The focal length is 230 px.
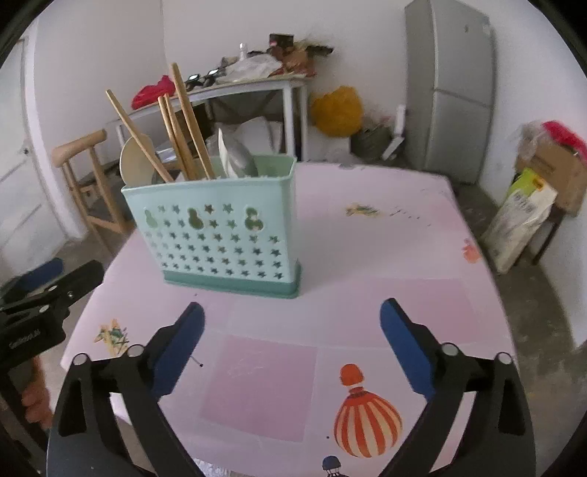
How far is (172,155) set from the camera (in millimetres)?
1237

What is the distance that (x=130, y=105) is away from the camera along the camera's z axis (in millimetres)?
1452

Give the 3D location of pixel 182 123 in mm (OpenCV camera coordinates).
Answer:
(-950, -1000, 1610)

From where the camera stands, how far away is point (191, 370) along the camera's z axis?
0.18 metres

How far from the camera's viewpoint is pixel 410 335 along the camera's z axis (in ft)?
0.25

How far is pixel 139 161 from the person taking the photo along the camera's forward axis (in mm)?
191

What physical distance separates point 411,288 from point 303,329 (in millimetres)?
143

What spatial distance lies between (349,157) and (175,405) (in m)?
1.42

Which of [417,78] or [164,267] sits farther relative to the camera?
[417,78]

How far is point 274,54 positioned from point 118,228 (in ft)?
4.24

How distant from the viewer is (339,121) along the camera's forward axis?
4.997 feet

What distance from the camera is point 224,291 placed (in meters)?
0.26

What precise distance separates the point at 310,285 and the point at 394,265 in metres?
0.12

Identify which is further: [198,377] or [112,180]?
[112,180]

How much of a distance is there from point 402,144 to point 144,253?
2.21 m

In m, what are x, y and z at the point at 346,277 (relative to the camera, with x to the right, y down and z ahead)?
(0.065, 0.048, 0.271)

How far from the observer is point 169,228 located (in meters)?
0.21

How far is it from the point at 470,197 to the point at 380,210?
5.252 ft

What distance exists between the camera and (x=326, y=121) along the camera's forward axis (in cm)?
154.7

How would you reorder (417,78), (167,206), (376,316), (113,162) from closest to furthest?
(167,206) → (376,316) → (113,162) → (417,78)

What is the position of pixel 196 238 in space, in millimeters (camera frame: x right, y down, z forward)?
(-97, 0, 215)

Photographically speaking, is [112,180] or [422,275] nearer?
[422,275]

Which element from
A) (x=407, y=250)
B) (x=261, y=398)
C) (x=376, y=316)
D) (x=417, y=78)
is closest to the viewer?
(x=261, y=398)
